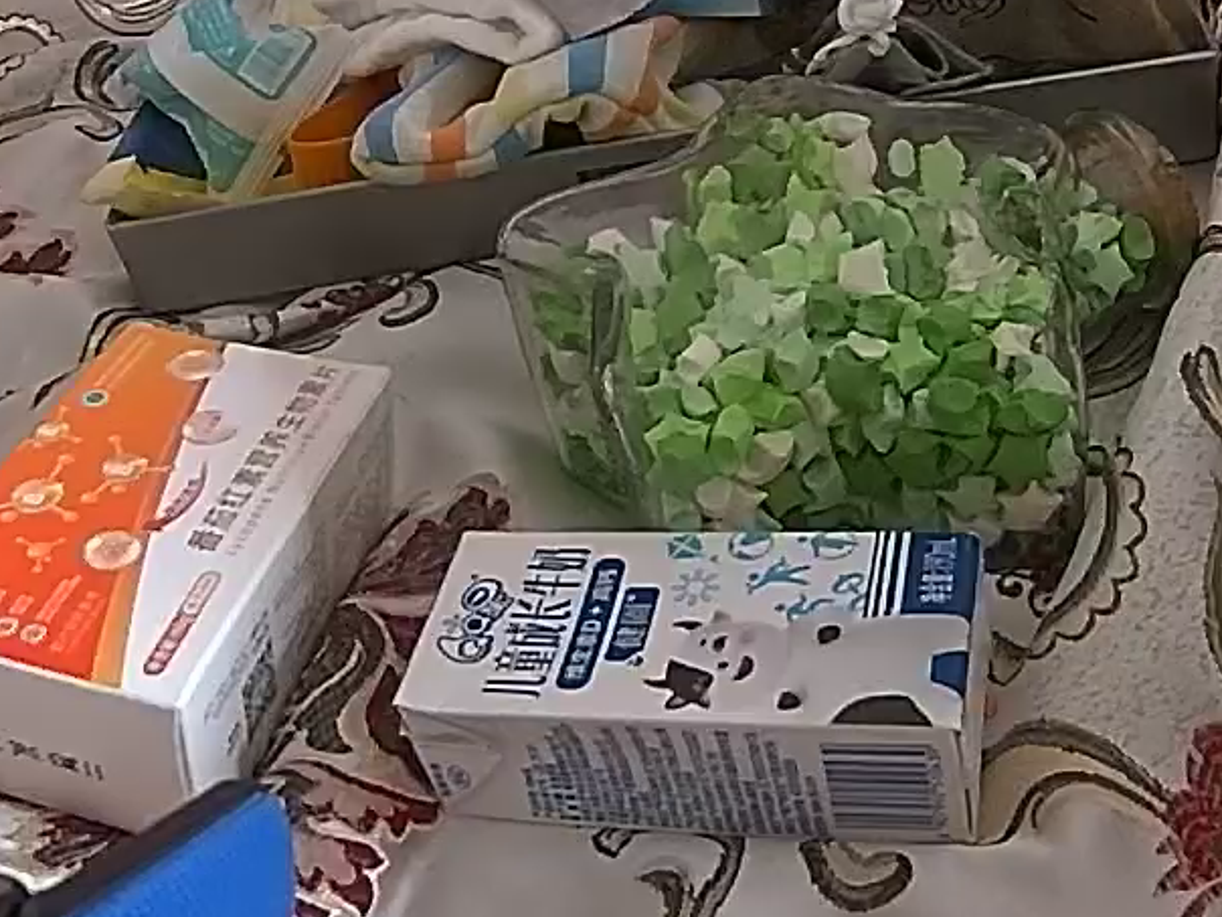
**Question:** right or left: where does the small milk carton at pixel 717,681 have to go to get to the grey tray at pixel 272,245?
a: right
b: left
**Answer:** b: left

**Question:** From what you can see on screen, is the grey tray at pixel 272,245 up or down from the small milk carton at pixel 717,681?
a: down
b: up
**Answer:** b: up

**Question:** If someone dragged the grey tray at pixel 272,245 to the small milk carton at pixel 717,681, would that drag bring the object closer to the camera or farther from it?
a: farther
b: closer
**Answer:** b: closer

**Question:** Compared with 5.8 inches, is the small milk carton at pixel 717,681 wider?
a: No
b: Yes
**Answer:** a: No

